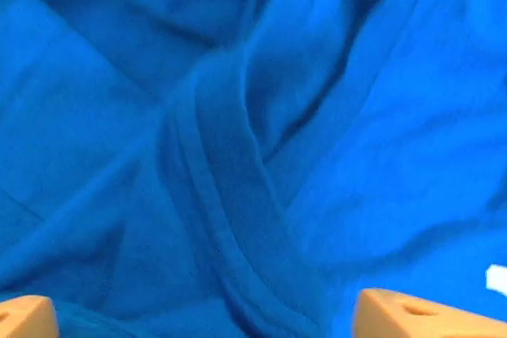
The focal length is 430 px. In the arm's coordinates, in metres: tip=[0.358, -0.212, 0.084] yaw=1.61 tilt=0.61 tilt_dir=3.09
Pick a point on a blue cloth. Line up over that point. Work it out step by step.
Blue cloth: pixel (270, 150)
Spot straight below the gripper: (191, 281)
Error right in the picture ≈ 0.025 m
Error up in the picture ≈ 0.043 m
Picture right, in the arm's axes = (cos(yaw), sin(yaw)) = (cos(1.61), sin(1.61)) = (-0.039, 0.999)
Picture up, in the arm's axes = (-sin(yaw), cos(yaw)) = (-0.999, -0.039)
Move = error right · picture right + error up · picture up = 0.025 · (-0.039, 0.999) + 0.043 · (-0.999, -0.039) = (-0.044, 0.023) m
Goal = tip + move = (0.358, -0.212) + (-0.044, 0.023) = (0.314, -0.189) m
Length of the move = √((-0.044)² + 0.023²) = 0.050 m
Already lined up (within 0.02 m)? 0.050 ≥ 0.02, so no
